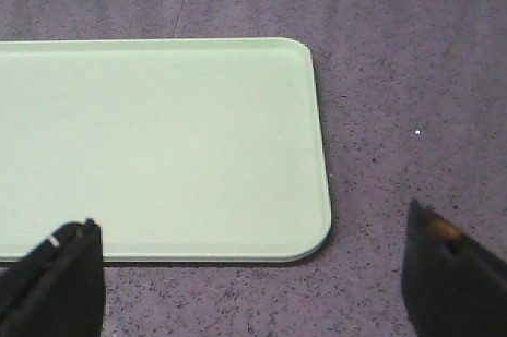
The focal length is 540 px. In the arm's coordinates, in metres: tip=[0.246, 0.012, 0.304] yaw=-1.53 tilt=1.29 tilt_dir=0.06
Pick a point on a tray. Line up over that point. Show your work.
Tray: at (113, 144)
Spot straight below the gripper: below the picture
Error right in the picture ≈ -0.122 m
Error up in the picture ≈ 0.259 m
Picture right, in the arm's axes = (cos(yaw), sin(yaw)) = (cos(-1.53), sin(-1.53)) = (0.041, -0.999)
Picture up, in the arm's axes = (-sin(yaw), cos(yaw)) = (0.999, 0.041)
Move = error right × picture right + error up × picture up = -0.122 × (0.041, -0.999) + 0.259 × (0.999, 0.041) = (0.254, 0.132) m
Goal = tip + move = (0.246, 0.012) + (0.254, 0.132) = (0.500, 0.144) m
Length of the move = √(0.254² + 0.132²) = 0.286 m
Lined up before moving (within 0.02 m)? 0.286 ≥ 0.02, so no
